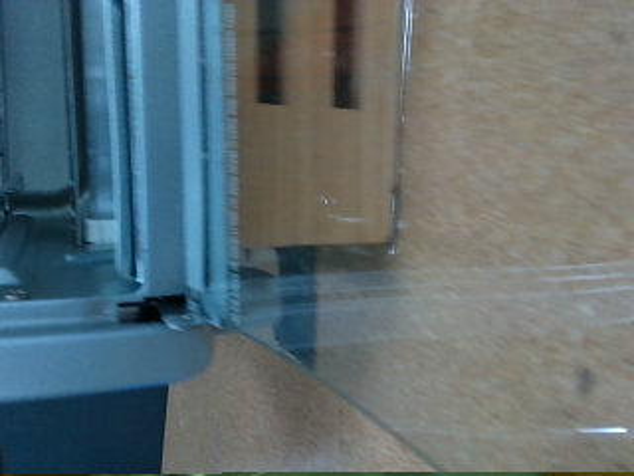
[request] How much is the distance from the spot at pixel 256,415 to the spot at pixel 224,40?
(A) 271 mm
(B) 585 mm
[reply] (A)
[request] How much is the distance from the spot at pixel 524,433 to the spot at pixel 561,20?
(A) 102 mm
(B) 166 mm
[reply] (A)
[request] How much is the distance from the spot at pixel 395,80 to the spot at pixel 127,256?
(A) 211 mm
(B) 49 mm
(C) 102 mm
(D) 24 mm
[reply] (C)
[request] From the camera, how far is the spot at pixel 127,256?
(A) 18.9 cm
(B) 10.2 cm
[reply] (A)
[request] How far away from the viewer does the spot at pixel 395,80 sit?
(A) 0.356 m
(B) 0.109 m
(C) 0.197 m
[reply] (C)
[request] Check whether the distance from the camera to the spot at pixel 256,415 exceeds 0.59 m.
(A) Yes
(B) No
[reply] (B)
